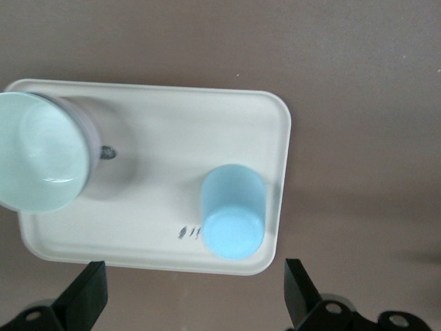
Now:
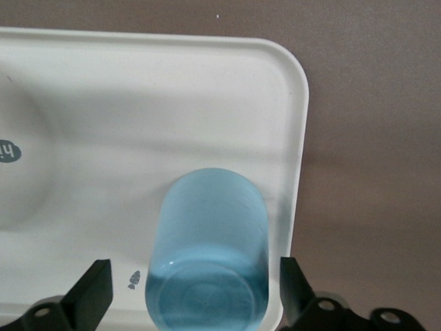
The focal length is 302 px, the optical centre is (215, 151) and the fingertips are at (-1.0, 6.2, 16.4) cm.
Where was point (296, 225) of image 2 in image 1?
[284, 199]
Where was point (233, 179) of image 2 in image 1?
[244, 170]
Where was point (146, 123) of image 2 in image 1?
[193, 138]
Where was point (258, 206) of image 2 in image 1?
[260, 187]
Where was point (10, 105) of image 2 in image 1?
[112, 125]
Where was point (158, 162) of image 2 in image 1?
[200, 161]
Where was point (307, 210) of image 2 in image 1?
[291, 190]
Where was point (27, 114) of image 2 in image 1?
[121, 131]
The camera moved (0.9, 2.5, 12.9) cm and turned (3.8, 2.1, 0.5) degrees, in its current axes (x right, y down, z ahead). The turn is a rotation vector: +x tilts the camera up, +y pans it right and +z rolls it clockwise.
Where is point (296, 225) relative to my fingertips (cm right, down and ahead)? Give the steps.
Match in image 1: (284, 199)
Lens distortion: small
Without the rotation = (284, 199) rotated by (-3.8, -2.1, -0.5) degrees = (274, 219)
Disparity in x = 274 - 296 = -22 px
Pixels from centre = 274 - 215 = 59 px
Depth = (focal length * move right - pixels from centre * move ahead) / disparity = (302 * 0.9 - 59 * 12.9) / (-22) = (271.8 - 761.1) / (-22) = -489.3 / (-22) = 22.2 cm
Right of the camera = (x - centre x) * depth / focal length = (296 - 215) * 22.2 / 302 = 6.0 cm
Down from the camera = (y - centre y) * depth / focal length = (225 - 151) * 22.2 / 302 = 5.4 cm
From the fingertips = (right, down, depth) - fingertips = (6.0, 5.4, 22.2) - (-1.0, 6.2, 16.4) = (7.0, -0.8, 5.8) cm
Between the fingers? no
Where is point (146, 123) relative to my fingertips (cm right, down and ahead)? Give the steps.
Match in image 1: (193, 138)
Lens distortion: small
Without the rotation = (193, 138) rotated by (-3.8, -2.1, -0.5) degrees = (182, 158)
Disparity in x = 182 - 146 = 36 px
Pixels from centre = 182 - 215 = -33 px
Depth = (focal length * move right - pixels from centre * move ahead) / disparity = (302 * 0.9 - (-33) * 12.9) / 36 = (271.8 - (-425.7)) / 36 = 697.5 / 36 = 19.4 cm
Right of the camera = (x - centre x) * depth / focal length = (146 - 215) * 19.4 / 302 = -4.4 cm
Down from the camera = (y - centre y) * depth / focal length = (123 - 151) * 19.4 / 302 = -1.8 cm
From the fingertips = (right, down, depth) - fingertips = (-4.4, -1.8, 19.4) - (-1.0, 6.2, 16.4) = (-3.4, -8.0, 3.0) cm
Between the fingers? no
